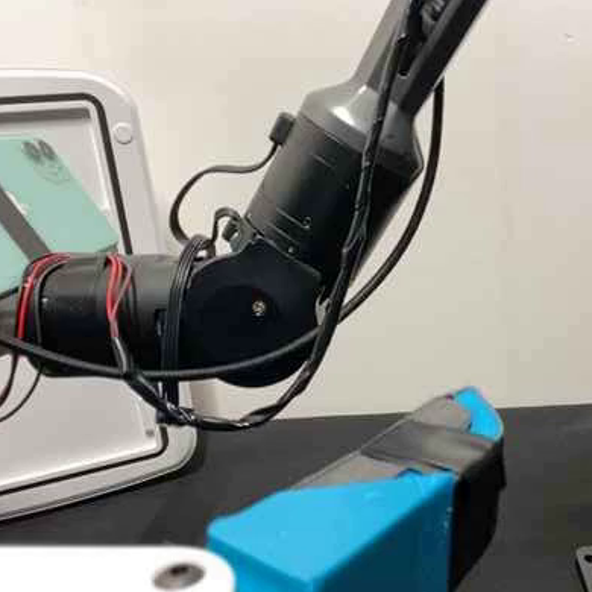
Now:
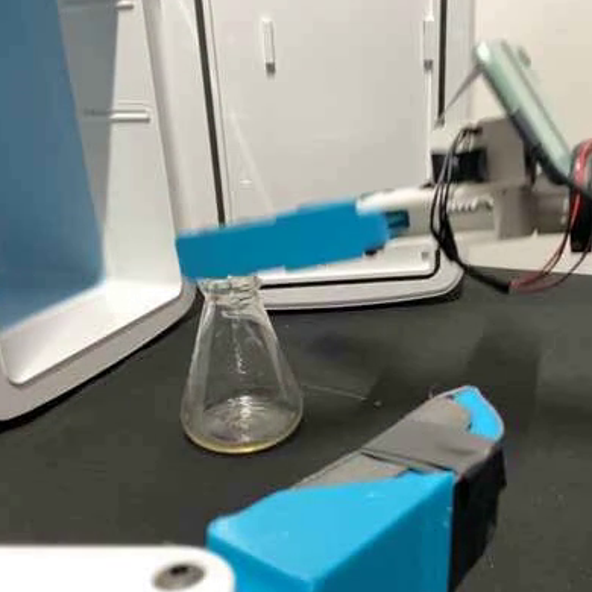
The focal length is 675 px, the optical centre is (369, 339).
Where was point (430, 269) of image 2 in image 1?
[157, 446]
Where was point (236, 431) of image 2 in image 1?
out of view
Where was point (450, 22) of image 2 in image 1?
[127, 207]
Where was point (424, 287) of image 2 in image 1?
[153, 467]
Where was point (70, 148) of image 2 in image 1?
out of view
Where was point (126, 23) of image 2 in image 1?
out of view
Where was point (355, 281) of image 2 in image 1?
[72, 475]
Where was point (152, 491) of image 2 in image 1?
out of view
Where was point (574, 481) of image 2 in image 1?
out of view
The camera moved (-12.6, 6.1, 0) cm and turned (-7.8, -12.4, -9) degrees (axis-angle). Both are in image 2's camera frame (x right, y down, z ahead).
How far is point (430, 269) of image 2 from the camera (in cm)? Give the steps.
In image 1: (157, 446)
Lens distortion: small
With the camera's turn undone = (157, 446) rotated by (7.8, 12.4, 9) degrees = (304, 329)
Shift in x = 304 - 430 = -126 px
Pixels from centre = 304 - 369 = -65 px
Depth = (focal length * move right - pixels from centre * move ahead) / shift = (675 * (-12.6) - (-65) * 0) / (-126) = (-8505 - 0) / (-126) = -8505 / (-126) = 67.5 cm
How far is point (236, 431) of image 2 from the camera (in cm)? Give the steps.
In image 1: out of view, so can't triangulate
Estimated depth ~ 43.1 cm
